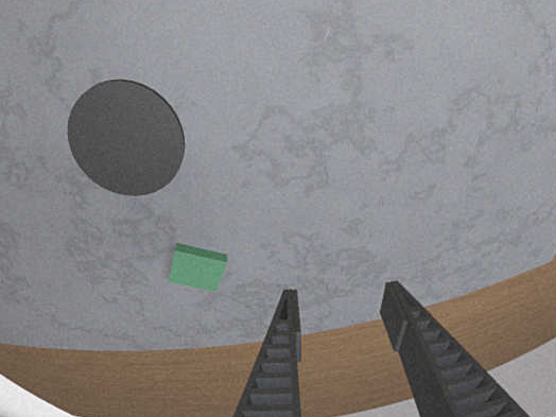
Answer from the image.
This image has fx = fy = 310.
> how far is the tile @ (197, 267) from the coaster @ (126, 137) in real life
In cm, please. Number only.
13.9
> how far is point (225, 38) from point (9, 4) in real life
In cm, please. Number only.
16.9
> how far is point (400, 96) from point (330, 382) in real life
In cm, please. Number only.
285.6
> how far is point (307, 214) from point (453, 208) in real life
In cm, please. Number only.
15.0
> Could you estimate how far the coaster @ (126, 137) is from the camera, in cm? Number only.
20.4
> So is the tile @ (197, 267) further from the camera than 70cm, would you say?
Nope
